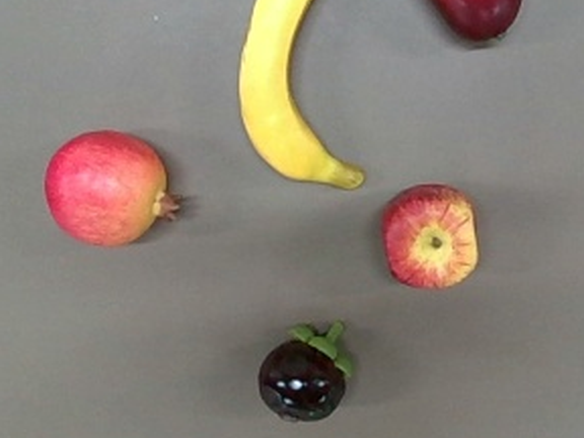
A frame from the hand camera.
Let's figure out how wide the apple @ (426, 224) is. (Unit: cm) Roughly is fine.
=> 6cm
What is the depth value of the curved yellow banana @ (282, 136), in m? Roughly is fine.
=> 0.53m
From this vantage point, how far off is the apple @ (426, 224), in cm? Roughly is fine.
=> 51cm
